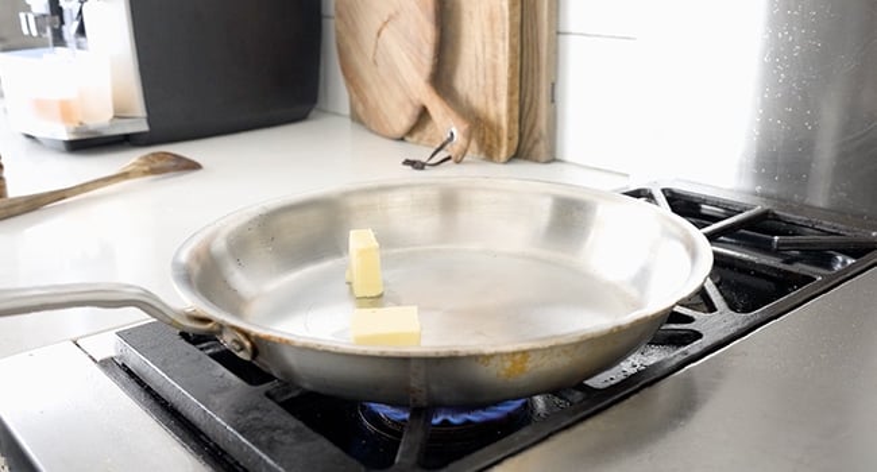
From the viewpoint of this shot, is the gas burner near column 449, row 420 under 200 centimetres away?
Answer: yep
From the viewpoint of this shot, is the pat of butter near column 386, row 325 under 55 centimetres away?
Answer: nope
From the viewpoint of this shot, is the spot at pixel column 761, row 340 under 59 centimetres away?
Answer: nope
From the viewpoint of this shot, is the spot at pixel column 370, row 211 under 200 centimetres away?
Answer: yep
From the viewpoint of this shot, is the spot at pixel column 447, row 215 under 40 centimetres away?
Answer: nope
